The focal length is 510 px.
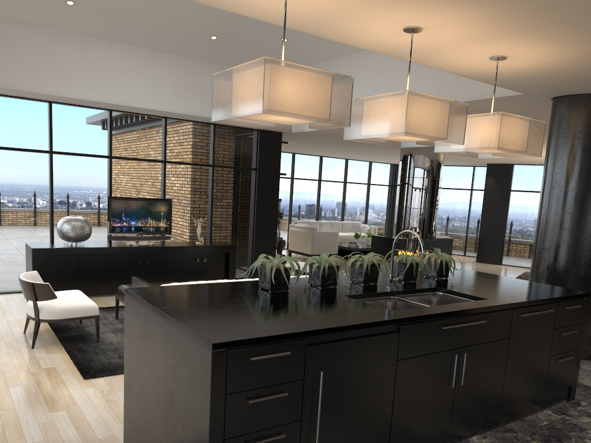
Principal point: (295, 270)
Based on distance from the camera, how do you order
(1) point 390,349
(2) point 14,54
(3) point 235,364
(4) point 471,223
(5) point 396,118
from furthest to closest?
(4) point 471,223
(2) point 14,54
(5) point 396,118
(1) point 390,349
(3) point 235,364

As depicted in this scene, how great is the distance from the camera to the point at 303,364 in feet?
7.66

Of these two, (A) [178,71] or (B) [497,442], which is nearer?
(B) [497,442]

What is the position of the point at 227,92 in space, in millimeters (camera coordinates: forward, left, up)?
(2654, 353, 929)

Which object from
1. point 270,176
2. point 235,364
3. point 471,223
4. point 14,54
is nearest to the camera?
point 235,364

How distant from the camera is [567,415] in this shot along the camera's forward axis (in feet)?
11.9

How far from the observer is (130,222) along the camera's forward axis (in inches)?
302

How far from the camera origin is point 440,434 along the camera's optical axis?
10.0 ft

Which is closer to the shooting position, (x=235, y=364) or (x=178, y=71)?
(x=235, y=364)

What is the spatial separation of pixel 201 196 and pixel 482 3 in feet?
21.6

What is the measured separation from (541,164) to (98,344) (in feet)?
39.8

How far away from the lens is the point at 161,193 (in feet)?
27.5

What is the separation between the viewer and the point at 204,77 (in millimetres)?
7791

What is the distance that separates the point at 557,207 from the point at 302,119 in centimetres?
350

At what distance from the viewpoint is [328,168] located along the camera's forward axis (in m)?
15.2

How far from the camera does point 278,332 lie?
2.26 m

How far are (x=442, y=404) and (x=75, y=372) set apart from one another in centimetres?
317

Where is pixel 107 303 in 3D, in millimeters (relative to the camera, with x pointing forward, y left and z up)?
(7064, 2605, -455)

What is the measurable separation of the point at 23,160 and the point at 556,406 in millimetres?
7145

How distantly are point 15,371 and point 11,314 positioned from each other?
82.5 inches

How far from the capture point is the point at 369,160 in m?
15.7

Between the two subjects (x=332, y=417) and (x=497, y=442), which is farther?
(x=497, y=442)

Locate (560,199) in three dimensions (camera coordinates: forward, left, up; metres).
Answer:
(4.92, -2.56, 0.69)
